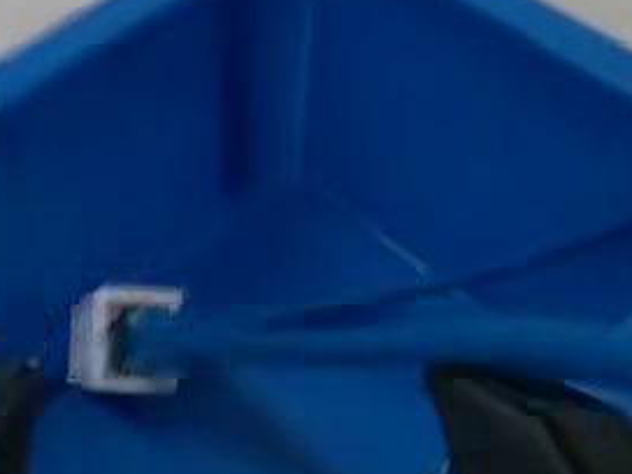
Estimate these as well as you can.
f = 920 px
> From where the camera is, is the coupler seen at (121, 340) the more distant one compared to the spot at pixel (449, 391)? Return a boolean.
True
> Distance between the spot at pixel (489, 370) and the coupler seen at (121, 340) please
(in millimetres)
119 millimeters.
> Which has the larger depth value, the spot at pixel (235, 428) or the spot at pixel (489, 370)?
The spot at pixel (235, 428).
